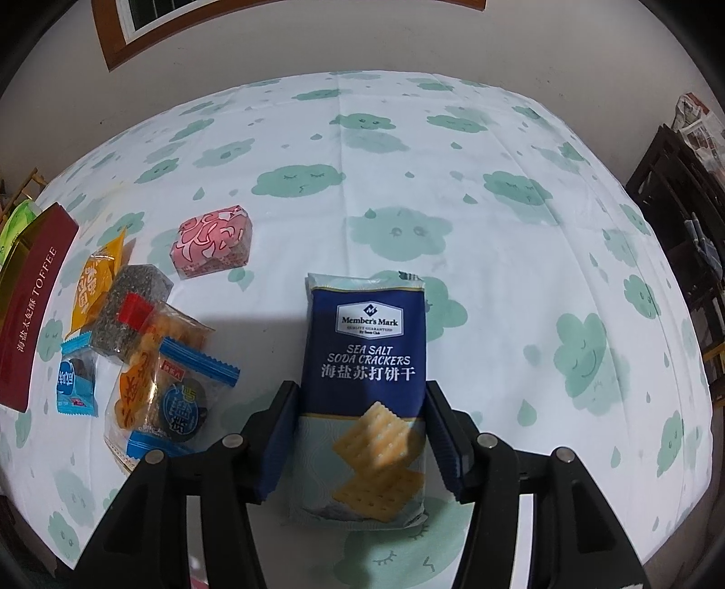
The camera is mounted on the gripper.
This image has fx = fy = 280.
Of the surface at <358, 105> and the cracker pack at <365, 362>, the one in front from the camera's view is the cracker pack at <365, 362>.
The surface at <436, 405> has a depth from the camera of 9.4cm.
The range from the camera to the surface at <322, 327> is 11.9cm.
